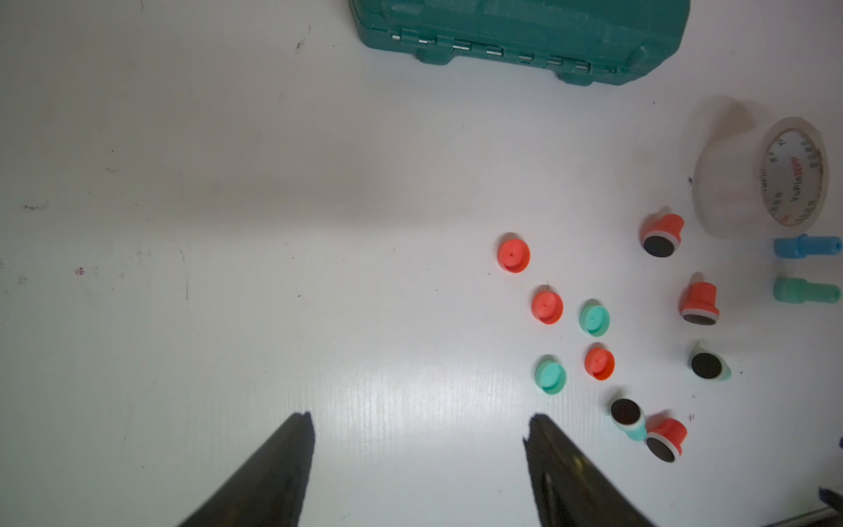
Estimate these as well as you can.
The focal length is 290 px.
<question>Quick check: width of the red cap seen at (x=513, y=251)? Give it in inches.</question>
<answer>1.1 in</answer>
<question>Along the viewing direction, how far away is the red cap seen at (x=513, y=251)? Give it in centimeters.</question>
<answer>24.6 cm</answer>
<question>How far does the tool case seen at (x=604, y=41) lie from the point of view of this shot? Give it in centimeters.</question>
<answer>20.4 cm</answer>
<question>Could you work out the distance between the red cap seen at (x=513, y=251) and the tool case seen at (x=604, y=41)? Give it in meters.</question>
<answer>0.151 m</answer>
